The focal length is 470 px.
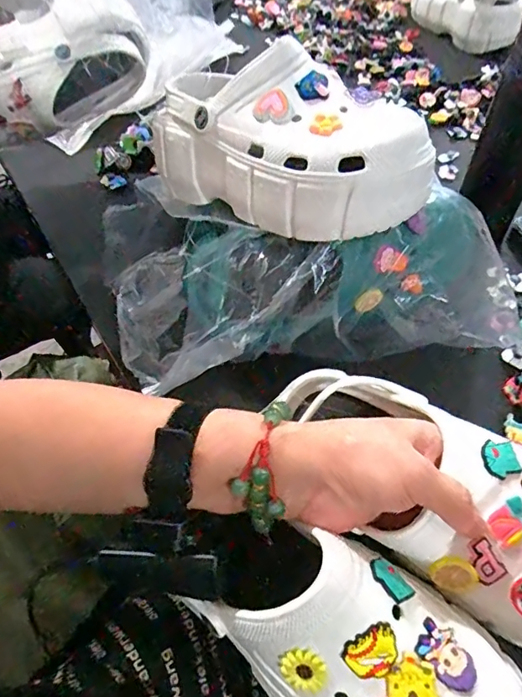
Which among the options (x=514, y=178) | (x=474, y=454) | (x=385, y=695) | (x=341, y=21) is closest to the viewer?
(x=385, y=695)

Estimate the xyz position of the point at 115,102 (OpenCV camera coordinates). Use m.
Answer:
(-0.182, -0.307, 0.590)

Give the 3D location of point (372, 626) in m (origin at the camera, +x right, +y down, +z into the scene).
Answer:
(0.057, 0.143, 0.242)

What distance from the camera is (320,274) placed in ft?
1.19

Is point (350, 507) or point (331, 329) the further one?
point (331, 329)

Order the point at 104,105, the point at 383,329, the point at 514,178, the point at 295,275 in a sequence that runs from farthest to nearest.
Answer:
the point at 104,105 > the point at 514,178 > the point at 383,329 > the point at 295,275

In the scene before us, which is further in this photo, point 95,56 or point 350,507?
point 95,56

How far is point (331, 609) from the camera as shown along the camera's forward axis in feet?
0.78

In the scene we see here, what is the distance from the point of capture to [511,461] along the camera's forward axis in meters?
0.28

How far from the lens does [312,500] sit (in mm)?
258

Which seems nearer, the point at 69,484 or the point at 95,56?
the point at 69,484

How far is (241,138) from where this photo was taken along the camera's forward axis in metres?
0.35

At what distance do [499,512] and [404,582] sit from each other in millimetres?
69

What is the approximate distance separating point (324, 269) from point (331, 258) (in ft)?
0.03

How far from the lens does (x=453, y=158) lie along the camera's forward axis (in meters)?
0.64

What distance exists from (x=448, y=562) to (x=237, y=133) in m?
0.32

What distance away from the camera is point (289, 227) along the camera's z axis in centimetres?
35.5

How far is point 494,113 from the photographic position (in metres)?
0.45

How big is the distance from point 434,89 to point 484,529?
68.5cm

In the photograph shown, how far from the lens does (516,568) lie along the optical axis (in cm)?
26.5

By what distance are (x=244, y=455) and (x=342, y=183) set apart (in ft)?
0.62

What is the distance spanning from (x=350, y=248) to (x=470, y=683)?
0.27 meters

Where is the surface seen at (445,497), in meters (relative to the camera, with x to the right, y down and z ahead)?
(0.098, 0.080, 0.252)
